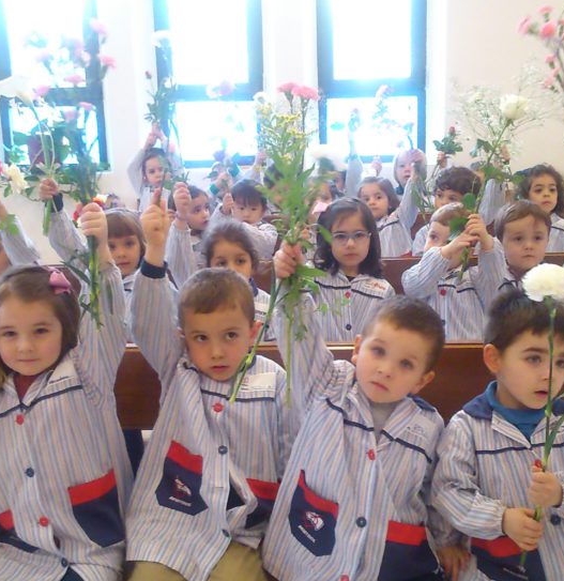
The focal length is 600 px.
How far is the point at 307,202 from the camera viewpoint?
1419mm

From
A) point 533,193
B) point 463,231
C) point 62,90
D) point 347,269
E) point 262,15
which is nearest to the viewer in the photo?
point 62,90

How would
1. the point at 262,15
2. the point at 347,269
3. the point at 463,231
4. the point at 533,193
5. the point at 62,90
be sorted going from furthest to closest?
the point at 262,15
the point at 533,193
the point at 347,269
the point at 463,231
the point at 62,90

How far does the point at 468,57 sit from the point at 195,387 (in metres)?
5.63

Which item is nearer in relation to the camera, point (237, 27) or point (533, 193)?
point (533, 193)

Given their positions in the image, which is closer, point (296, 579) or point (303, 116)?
point (296, 579)

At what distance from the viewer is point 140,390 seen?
2.16m

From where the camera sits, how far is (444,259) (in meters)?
2.68

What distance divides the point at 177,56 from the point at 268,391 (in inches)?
234

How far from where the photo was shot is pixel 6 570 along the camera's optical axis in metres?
1.66

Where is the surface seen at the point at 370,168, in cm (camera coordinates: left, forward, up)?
(-94, 639, 130)

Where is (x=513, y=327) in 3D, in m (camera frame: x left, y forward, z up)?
(-0.66, 1.74, -0.11)

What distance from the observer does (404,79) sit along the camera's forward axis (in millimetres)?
7203

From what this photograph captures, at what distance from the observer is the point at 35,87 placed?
1.55 metres

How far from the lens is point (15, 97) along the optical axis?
5.86 ft

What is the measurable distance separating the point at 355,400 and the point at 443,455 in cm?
29

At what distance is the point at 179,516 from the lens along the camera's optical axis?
5.76 ft

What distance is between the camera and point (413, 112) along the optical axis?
7.31 metres

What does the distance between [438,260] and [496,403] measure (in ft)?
3.55

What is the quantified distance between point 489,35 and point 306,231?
559cm

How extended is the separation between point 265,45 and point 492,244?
5.19 meters

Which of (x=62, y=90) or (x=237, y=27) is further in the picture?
(x=237, y=27)

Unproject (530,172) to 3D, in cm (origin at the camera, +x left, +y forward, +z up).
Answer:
(-175, 425, 83)
